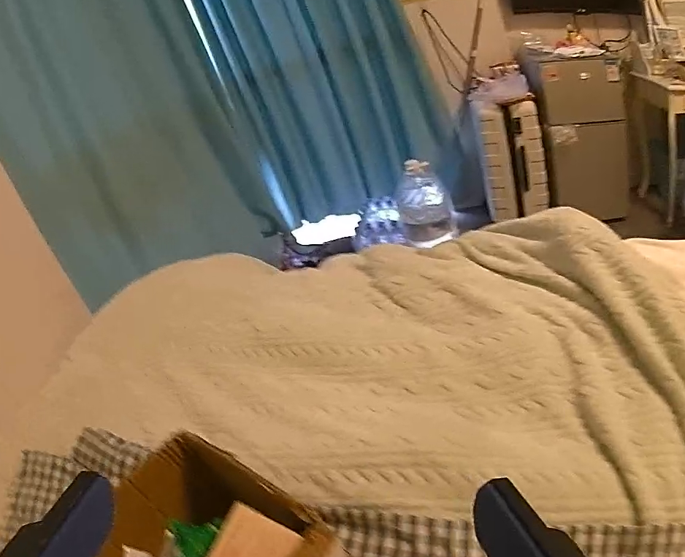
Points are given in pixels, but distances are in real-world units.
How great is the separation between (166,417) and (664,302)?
2.436 ft

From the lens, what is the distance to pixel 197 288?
0.877m

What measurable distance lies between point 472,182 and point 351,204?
2.230 ft

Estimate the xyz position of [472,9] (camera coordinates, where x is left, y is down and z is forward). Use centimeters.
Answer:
(-64.5, -130.6, 183.1)

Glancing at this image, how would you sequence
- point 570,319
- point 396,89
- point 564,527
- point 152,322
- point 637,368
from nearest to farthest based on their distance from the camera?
1. point 564,527
2. point 637,368
3. point 570,319
4. point 152,322
5. point 396,89

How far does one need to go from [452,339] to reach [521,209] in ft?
4.934

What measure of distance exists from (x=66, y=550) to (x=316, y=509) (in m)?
0.435

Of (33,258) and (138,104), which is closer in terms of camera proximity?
(33,258)

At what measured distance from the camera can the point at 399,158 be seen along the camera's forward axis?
2.297 meters

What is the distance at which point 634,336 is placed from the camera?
0.492 m

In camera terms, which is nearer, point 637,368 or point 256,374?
point 637,368

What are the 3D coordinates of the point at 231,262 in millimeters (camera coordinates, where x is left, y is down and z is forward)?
(238, -37, 962)

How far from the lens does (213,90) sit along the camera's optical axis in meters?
1.824

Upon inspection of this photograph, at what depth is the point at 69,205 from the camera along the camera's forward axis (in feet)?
3.413

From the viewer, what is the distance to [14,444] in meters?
0.560

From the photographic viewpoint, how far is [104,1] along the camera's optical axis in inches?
49.51

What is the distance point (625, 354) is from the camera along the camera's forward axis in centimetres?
49.5

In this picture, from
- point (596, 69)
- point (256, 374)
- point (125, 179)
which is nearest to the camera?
point (256, 374)

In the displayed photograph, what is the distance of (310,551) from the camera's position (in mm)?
291

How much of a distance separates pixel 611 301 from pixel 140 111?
1.492 m

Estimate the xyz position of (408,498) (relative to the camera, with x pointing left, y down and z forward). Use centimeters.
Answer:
(-7.4, 22.6, 43.0)

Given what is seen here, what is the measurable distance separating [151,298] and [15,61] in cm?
80.4
